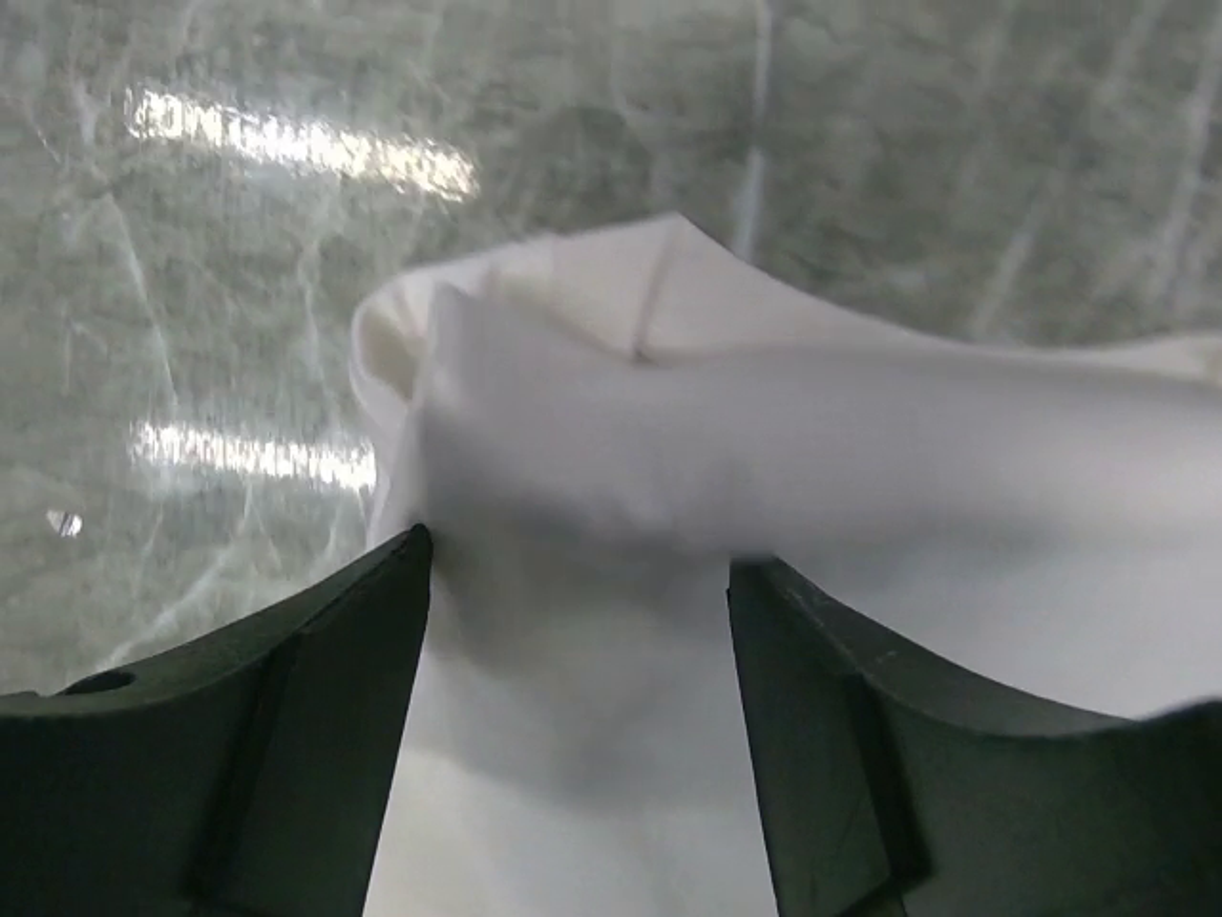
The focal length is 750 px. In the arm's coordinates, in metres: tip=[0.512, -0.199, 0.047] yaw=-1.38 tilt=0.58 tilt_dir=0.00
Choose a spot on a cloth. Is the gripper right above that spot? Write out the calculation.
Cloth: at (608, 411)
Spot straight below the gripper: (576, 539)
Error right in the picture ≈ 0.007 m
Error up in the picture ≈ 0.026 m
Picture right, in the arm's axes = (cos(yaw), sin(yaw)) = (cos(-1.38), sin(-1.38)) = (0.190, -0.982)
Picture up, in the arm's axes = (-sin(yaw), cos(yaw)) = (0.982, 0.190)
Move = error right · picture right + error up · picture up = 0.007 · (0.190, -0.982) + 0.026 · (0.982, 0.190) = (0.027, -0.002) m
New position = tip + move = (0.512, -0.199) + (0.027, -0.002) = (0.539, -0.201) m
Distance to move = √(0.027² + (-0.002)²) = 0.027 m
Lined up (within 0.02 m)? 0.027 ≥ 0.02, so no
